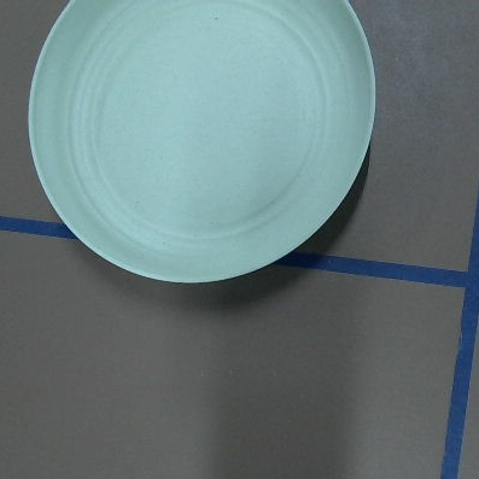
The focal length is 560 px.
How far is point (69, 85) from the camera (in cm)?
38.2
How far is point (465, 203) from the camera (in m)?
0.354
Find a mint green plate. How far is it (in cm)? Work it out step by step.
Location: (202, 127)
Edge pixels: (30, 141), (368, 141)
Span in pixels = 368 − 30 = 338 px
Actual span ≈ 22.3 cm
Distance = focal length × actual span ÷ span in pixels = 560 × 22.3 ÷ 338 = 36.9 cm
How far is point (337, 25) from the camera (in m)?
0.352
